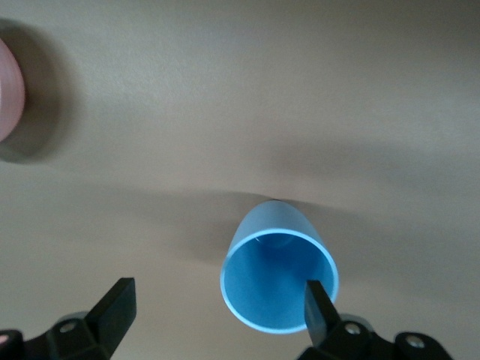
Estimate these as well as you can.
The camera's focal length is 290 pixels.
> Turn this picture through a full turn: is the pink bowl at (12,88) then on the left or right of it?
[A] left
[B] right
A
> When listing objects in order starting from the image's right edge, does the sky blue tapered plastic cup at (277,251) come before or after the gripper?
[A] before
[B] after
A
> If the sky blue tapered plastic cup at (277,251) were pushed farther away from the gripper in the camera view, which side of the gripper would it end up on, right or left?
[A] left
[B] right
B
